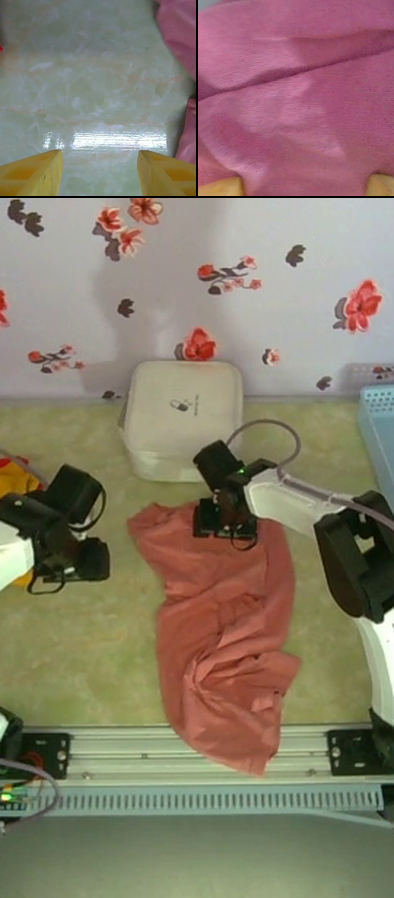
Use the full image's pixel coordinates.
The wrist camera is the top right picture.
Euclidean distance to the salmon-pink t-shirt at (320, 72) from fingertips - 0.046 m
